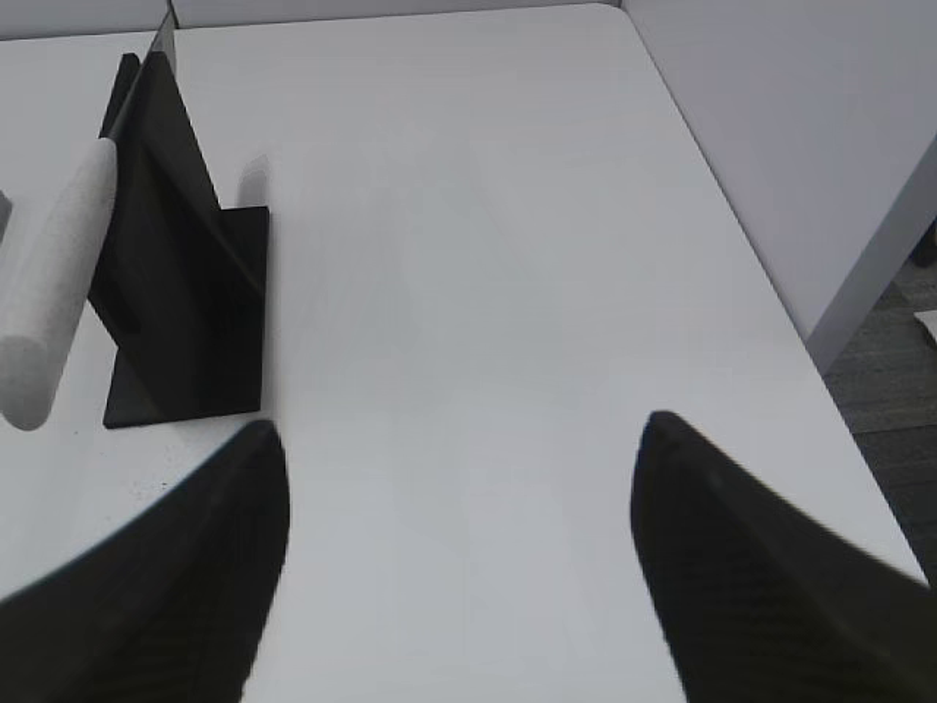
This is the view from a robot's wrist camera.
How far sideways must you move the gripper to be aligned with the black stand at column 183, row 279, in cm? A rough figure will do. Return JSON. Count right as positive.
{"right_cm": -14}
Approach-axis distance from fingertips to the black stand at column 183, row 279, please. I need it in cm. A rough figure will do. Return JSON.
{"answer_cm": 26}
